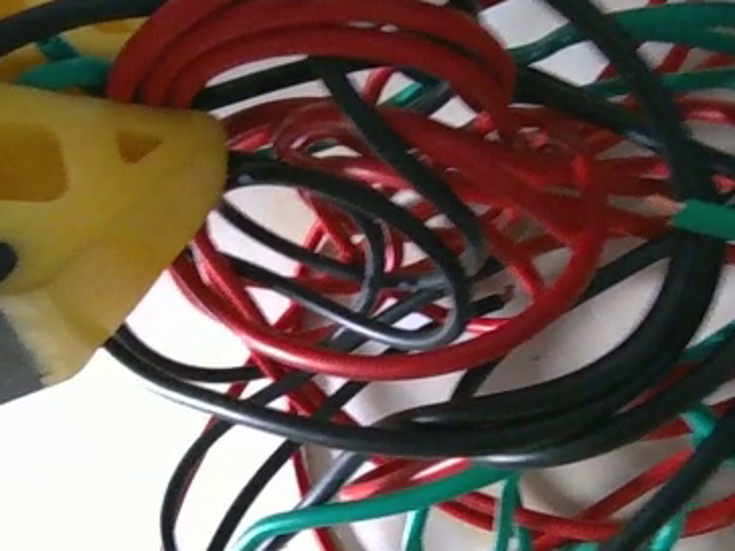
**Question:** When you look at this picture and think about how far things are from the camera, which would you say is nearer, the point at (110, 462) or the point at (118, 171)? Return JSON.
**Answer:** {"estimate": "point at (118, 171)"}

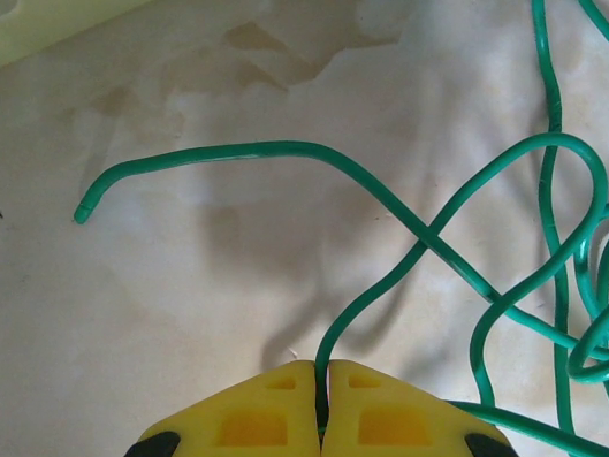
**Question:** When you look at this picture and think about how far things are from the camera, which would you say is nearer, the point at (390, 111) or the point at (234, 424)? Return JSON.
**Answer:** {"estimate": "point at (234, 424)"}

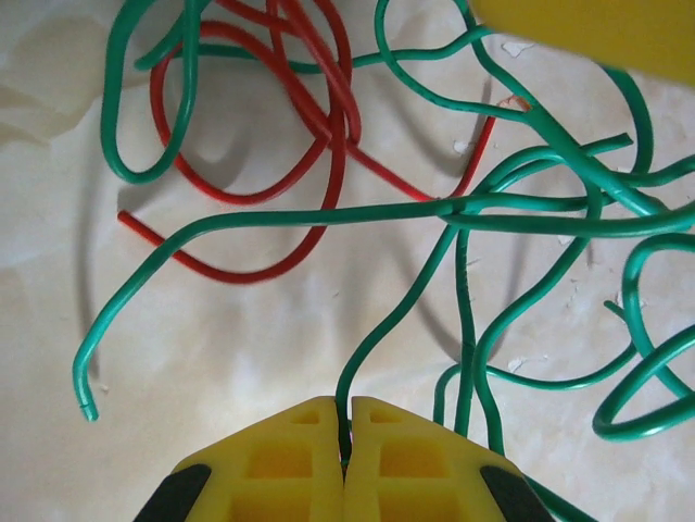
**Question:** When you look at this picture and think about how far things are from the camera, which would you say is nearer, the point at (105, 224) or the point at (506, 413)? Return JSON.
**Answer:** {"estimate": "point at (105, 224)"}

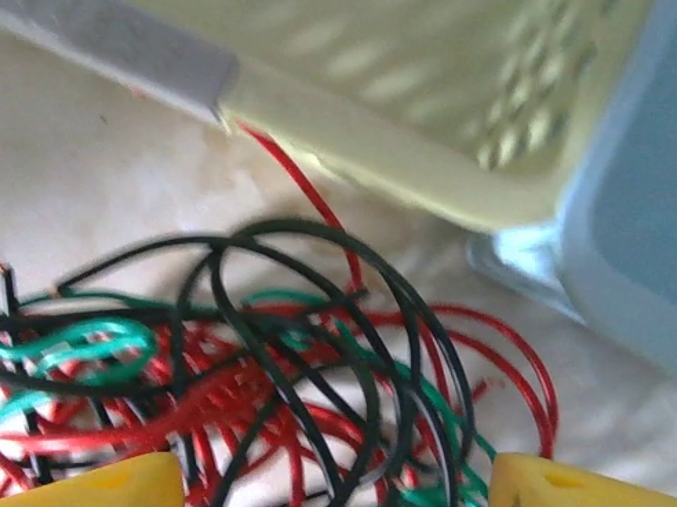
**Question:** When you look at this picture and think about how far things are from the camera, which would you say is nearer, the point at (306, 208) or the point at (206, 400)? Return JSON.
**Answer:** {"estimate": "point at (206, 400)"}

